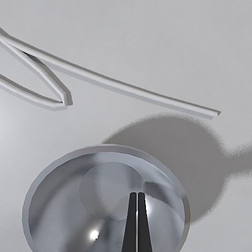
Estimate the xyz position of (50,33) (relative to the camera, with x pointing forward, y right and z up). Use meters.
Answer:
(0.104, -0.041, 0.050)

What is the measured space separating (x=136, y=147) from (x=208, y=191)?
6.1 centimetres

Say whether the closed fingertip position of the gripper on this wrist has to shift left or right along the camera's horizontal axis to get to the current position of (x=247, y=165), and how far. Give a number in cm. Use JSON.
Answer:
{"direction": "right", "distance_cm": 7.5}

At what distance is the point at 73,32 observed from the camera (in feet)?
0.34

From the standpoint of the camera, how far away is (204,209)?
129mm

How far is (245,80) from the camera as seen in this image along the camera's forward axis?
4.22 inches

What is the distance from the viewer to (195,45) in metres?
0.10

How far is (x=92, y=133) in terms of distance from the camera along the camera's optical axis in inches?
4.59

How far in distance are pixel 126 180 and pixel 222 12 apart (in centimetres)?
11.3

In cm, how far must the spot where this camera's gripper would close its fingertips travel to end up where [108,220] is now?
3.0

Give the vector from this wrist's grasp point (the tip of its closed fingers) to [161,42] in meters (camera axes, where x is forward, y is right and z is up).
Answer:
(-0.011, 0.013, 0.091)

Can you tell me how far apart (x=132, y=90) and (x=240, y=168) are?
3.53 inches

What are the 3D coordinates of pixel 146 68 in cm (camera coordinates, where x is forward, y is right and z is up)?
(10.7, 1.2, 3.3)

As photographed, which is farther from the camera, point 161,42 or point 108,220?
point 108,220

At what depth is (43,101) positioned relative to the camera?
0.358 feet

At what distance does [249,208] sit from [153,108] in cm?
10.2

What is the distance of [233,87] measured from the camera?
10.8 cm

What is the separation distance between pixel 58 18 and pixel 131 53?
1.67 inches

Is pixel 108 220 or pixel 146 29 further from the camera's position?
pixel 108 220

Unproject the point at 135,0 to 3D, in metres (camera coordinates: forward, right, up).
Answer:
(0.099, 0.005, 0.067)

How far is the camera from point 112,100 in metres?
0.11

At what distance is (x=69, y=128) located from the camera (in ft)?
0.38

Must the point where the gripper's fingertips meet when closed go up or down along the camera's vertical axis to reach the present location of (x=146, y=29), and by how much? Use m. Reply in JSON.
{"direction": "up", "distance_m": 0.097}

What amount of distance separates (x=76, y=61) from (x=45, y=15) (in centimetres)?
2.7
